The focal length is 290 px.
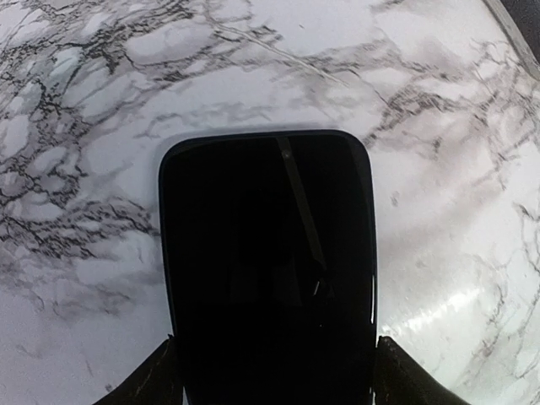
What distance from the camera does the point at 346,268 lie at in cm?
9.8

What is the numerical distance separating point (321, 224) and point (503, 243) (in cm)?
9.2

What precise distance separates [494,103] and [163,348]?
182 mm

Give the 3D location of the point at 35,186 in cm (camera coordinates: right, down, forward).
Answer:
(-10.9, -1.0, 9.7)

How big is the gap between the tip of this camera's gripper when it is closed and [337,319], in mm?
26

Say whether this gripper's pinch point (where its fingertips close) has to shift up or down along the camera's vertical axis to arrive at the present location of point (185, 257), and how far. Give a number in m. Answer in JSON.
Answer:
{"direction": "up", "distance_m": 0.036}

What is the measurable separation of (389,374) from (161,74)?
14.2 centimetres

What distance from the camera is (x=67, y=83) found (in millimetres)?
100

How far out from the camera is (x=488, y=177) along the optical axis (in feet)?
0.346

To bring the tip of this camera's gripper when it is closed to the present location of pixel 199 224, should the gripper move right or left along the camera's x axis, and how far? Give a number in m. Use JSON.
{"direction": "left", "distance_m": 0.027}

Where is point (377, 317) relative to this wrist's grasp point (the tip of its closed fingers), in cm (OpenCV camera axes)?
(3.9, -1.1, 0.7)

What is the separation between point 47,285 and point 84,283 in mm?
23

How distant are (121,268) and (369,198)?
97 mm

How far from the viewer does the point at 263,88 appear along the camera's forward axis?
103 millimetres

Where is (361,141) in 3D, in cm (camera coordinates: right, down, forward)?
(3.3, -2.6, 10.4)

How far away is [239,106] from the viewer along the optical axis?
0.102m

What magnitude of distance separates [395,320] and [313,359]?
36 millimetres

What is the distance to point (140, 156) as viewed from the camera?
3.93 inches

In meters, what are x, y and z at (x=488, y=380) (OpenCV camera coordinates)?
(0.111, 0.089, 0.100)

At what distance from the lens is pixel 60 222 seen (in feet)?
0.318

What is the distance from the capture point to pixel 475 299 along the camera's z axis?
0.102 metres

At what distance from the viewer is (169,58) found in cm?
10.3
